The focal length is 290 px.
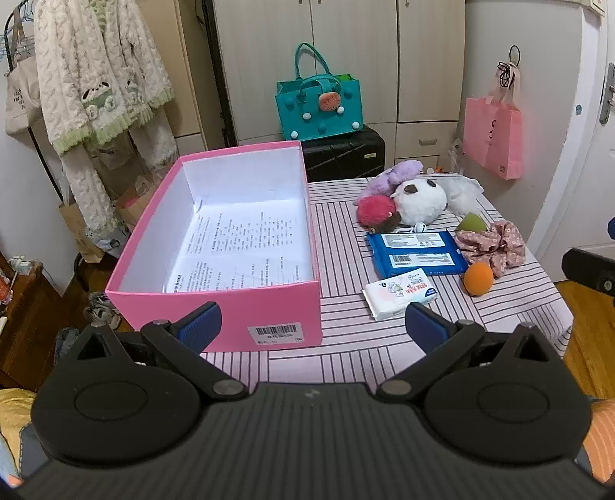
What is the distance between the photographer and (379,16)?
84.8cm

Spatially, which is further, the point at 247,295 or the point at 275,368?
the point at 275,368

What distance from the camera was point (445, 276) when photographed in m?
0.349

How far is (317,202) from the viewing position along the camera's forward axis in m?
0.489

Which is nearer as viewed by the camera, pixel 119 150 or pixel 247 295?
pixel 247 295

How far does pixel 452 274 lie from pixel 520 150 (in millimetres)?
796

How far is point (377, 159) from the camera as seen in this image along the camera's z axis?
103.3 centimetres

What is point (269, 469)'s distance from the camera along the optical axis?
0.113ft

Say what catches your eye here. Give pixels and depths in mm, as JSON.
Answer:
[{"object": "pink box", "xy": [236, 315], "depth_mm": 237}, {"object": "printed sheet", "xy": [242, 246], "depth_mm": 413}, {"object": "striped table", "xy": [345, 358], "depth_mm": 278}]

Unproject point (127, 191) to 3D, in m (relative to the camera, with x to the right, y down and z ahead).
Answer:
(-0.788, -0.198, 1.050)

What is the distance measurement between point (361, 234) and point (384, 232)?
3.6 centimetres

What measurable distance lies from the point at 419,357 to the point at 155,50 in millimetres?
1212

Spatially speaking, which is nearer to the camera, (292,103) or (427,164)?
(292,103)

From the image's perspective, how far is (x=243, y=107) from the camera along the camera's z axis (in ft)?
3.364

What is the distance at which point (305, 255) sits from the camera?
0.389 m

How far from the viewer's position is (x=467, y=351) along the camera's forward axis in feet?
0.251

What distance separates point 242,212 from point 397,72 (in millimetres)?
972

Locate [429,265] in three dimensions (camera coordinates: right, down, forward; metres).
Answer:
(0.152, 0.036, 0.342)
